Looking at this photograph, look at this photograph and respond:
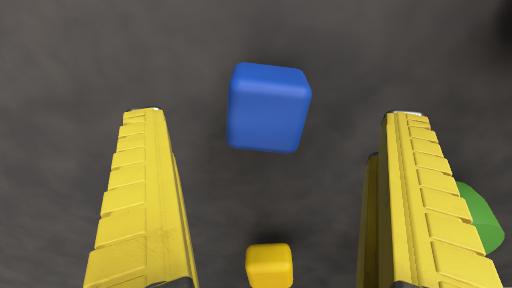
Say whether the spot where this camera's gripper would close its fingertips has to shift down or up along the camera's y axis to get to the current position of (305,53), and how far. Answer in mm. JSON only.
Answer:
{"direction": "up", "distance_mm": 71}

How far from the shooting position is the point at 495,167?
0.26 meters

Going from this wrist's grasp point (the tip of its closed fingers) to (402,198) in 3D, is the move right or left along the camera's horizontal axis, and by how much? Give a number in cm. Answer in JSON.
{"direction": "right", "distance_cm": 3.9}

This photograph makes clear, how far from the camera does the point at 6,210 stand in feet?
1.05

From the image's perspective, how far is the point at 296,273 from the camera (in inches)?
16.02

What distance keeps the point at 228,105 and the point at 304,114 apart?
0.05 metres

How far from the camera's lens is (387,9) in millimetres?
176

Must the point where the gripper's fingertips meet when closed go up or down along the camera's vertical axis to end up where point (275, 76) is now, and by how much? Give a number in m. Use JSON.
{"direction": "up", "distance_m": 0.041}

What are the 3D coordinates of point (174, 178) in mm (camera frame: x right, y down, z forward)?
(-30, 13, 88)

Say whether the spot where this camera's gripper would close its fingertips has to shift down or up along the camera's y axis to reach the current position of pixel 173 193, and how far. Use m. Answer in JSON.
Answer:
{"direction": "down", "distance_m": 0.020}

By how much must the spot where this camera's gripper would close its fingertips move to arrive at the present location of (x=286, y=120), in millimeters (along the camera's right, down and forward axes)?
(10, -12, 11)

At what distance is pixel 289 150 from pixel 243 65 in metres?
0.07

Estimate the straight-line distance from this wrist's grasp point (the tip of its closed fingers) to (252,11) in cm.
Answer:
10.2

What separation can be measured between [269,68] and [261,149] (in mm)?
58

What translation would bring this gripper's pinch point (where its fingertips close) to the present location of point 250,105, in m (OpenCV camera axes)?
(-0.013, -0.021, 0.005)

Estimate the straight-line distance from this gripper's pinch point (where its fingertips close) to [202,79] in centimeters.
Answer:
10.1

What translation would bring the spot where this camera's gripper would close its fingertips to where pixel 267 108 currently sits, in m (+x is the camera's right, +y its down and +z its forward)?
(-0.003, -0.019, 0.006)

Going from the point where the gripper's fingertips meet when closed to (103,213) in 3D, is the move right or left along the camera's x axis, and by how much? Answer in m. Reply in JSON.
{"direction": "left", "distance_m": 0.056}

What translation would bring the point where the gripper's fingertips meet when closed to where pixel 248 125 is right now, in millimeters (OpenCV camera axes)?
(-15, -9, 14)

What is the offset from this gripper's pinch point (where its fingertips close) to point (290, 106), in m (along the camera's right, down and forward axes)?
(0.012, -0.021, 0.005)
